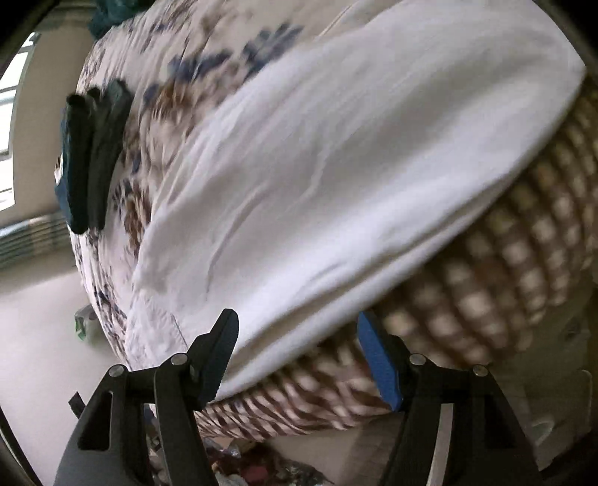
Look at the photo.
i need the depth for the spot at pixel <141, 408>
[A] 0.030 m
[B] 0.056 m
B
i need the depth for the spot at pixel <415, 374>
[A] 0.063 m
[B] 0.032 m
A
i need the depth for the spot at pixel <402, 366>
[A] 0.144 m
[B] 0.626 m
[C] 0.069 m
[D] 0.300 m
C
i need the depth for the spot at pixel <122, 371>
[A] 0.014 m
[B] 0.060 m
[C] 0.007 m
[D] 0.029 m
B
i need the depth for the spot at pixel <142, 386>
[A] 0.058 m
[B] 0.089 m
A
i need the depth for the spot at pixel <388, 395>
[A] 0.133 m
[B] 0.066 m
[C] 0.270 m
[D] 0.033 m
B
